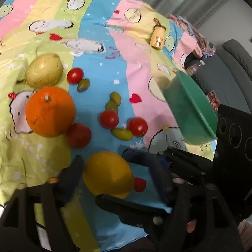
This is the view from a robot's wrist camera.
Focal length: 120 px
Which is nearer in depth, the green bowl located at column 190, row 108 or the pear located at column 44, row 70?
pear
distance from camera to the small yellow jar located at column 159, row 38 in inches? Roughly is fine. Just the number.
18
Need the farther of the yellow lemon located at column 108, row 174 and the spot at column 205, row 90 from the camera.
spot at column 205, row 90
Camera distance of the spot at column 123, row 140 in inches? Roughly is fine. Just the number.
7
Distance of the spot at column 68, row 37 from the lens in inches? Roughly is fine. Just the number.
9
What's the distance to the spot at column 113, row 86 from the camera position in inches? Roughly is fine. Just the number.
9
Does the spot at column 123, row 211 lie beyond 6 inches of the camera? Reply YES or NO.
NO
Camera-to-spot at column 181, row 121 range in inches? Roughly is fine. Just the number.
9
